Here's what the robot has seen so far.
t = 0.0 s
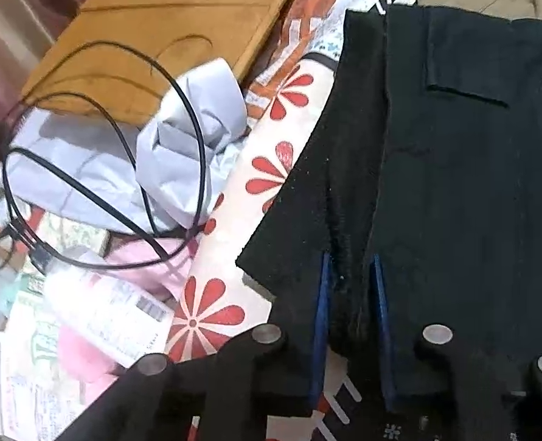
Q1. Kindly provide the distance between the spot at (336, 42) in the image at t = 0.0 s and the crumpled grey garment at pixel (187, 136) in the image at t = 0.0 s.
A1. Approx. 5.4 in

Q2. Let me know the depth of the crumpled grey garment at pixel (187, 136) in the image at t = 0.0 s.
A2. Approx. 11.0 in

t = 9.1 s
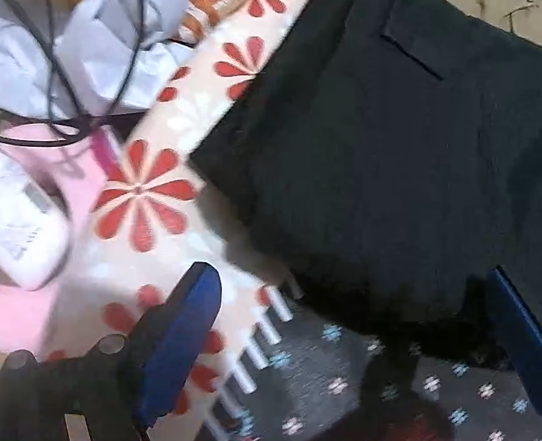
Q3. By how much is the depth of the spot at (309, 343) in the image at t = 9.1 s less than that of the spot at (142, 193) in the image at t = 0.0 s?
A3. 9.6 in

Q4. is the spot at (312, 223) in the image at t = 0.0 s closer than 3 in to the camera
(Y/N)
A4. N

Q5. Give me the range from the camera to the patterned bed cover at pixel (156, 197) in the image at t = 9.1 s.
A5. Approx. 5.1 in

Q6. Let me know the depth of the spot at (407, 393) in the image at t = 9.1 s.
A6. Approx. 5.0 in

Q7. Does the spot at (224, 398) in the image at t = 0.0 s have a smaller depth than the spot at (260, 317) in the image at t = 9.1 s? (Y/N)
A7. Y

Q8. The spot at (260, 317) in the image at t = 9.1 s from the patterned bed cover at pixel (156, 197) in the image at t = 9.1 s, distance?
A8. Approx. 2.2 in

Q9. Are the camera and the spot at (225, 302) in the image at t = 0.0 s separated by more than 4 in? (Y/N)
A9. Y

